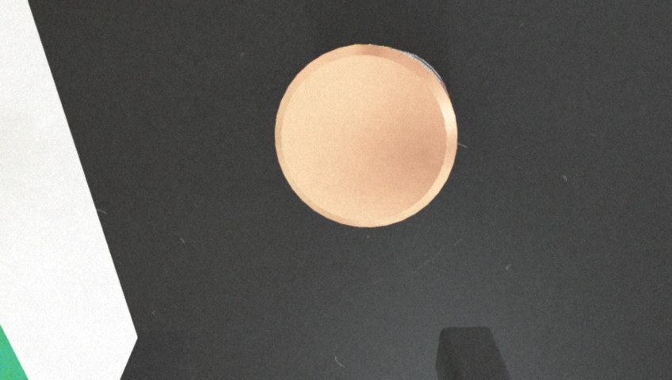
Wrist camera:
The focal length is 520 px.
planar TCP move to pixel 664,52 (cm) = right 18.5, then up 2.0
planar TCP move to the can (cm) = right 2.0, then up 0.8
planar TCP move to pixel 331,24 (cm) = right 1.0, then up 2.7
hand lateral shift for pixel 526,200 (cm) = right 12.4
